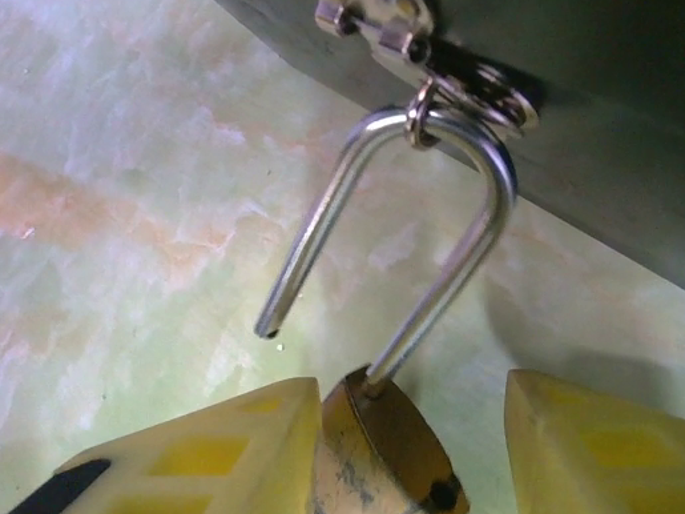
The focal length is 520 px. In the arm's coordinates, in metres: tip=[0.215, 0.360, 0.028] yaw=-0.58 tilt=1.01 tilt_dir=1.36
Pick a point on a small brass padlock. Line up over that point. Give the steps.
Small brass padlock: at (382, 462)
Spot straight below the gripper: (412, 399)
Offset right in the image ≈ -0.001 m
Offset up in the image ≈ -0.011 m
Image right, in the arm's axes = (cos(yaw), sin(yaw)) = (cos(-0.58), sin(-0.58)) = (0.836, -0.548)
Image up, in the arm's axes = (-sin(yaw), cos(yaw)) = (0.548, 0.836)
Move = offset right * image right + offset up * image up = -0.001 * (0.836, -0.548) + (-0.011) * (0.548, 0.836) = (-0.007, -0.009) m
Goal = tip + move = (0.215, 0.360) + (-0.007, -0.009) = (0.208, 0.351) m
Length of the move = sqrt((-0.007)^2 + (-0.009)^2) = 0.011 m
Lined up before the move (within 0.02 m)? 0.011 < 0.02, so yes
